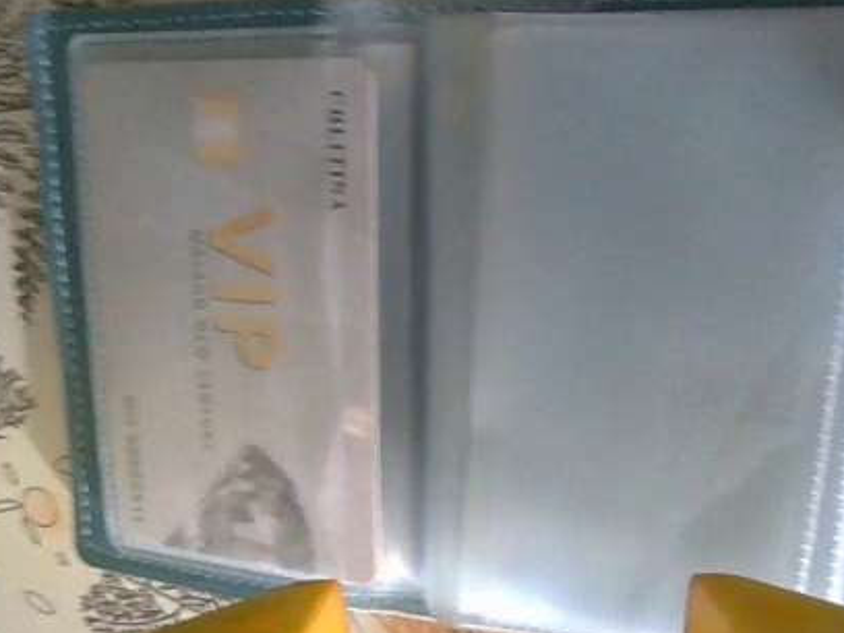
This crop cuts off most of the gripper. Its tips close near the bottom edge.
lateral and vertical fingertip move to the pale credit card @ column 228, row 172 - Left 5 centimeters; up 4 centimeters
the teal card holder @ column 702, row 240 depth along approach from the gripper tips - 3 centimeters
the teal card holder lateral side relative to the gripper - Right
remaining stroke from the gripper tips to the pale credit card - 6 centimeters
Cam view up-or-down from the gripper axis for the teal card holder - Up
